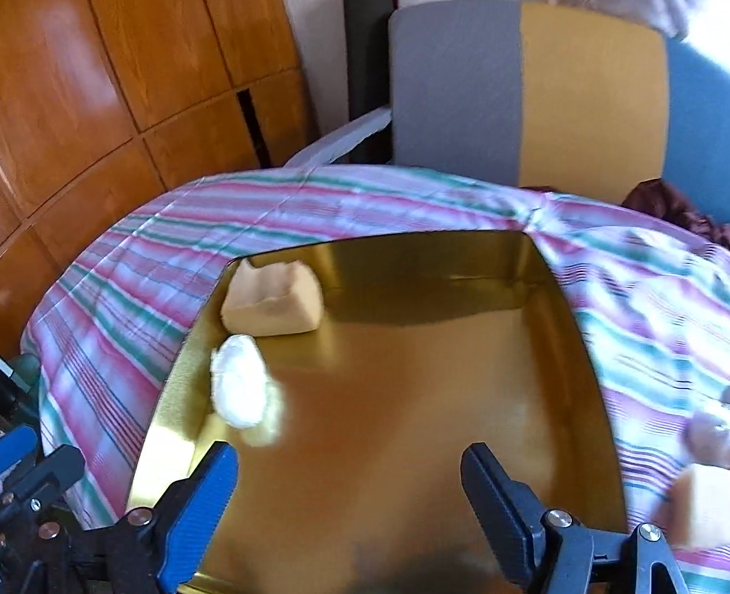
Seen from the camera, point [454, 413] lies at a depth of 221mm.
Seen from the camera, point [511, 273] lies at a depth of 297mm.
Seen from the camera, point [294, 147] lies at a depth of 1293mm.
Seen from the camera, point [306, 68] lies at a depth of 1222mm.
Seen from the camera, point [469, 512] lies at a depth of 170mm.
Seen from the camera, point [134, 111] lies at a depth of 711mm.
